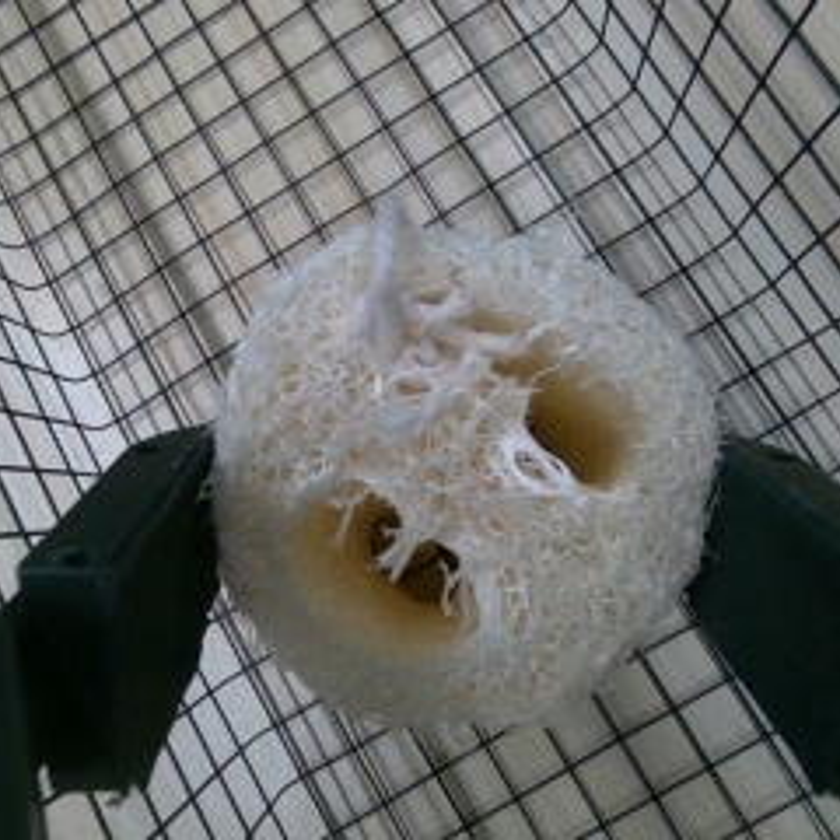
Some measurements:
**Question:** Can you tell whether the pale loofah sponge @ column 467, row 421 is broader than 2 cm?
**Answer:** yes

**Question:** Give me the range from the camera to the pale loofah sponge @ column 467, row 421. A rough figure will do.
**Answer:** 8 cm

